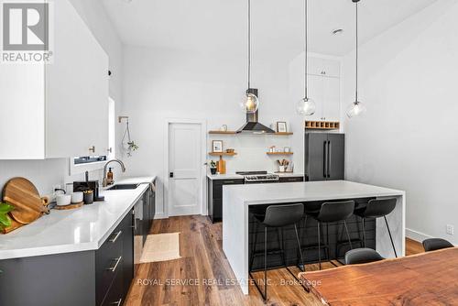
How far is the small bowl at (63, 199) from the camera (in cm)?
178.7
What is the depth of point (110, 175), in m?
3.22
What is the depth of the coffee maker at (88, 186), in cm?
209.8
